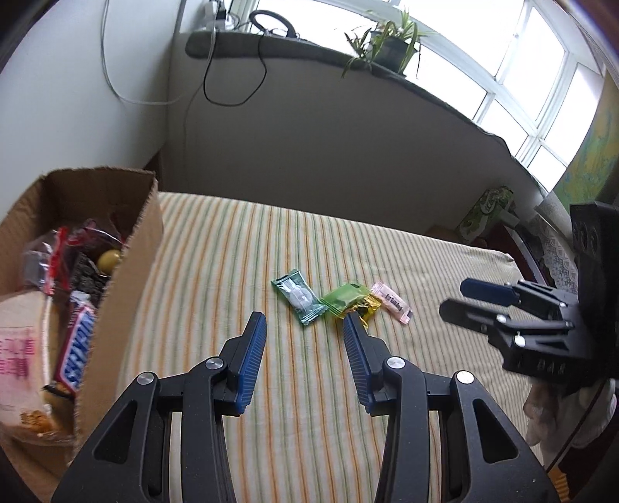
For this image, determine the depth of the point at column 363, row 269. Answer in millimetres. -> Looks like 236 millimetres.
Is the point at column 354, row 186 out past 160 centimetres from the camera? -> no
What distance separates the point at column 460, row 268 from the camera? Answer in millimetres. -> It's about 291 millimetres away.
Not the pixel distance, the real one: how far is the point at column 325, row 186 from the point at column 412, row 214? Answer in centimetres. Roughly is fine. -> I'd say 35 centimetres.
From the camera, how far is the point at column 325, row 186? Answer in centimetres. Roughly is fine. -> Its depth is about 68 centimetres.
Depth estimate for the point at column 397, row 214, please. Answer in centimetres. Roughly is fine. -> It's about 79 centimetres away.
